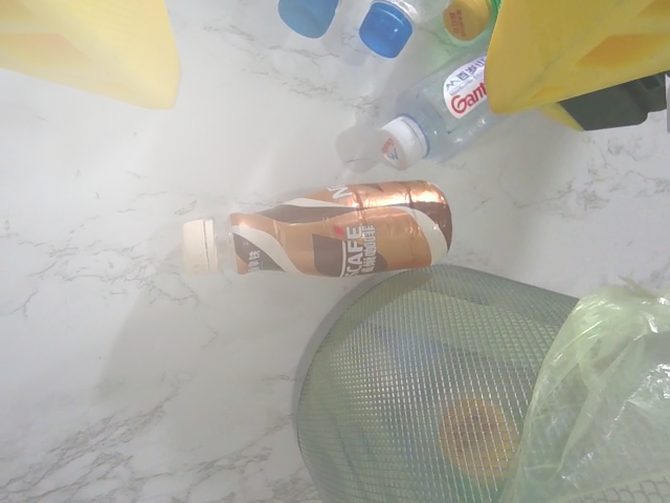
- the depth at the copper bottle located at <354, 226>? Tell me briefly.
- Its depth is about 242 millimeters.
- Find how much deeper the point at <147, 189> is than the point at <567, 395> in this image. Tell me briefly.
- 98 millimeters behind.
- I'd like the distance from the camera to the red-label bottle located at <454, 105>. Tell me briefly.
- It's about 258 millimeters away.
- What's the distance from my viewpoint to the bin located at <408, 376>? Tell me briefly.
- It's roughly 211 millimeters from the lens.
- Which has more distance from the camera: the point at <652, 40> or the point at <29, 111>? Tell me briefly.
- The farther one is the point at <29, 111>.
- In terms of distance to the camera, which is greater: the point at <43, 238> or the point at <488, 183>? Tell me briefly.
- The point at <488, 183>, I'd say.
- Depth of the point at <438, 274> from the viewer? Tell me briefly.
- The depth is 290 millimeters.
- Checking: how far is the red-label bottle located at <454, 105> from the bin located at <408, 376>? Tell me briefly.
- I get 167 millimeters.
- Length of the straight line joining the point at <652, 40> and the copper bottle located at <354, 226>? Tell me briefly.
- My estimate is 182 millimeters.
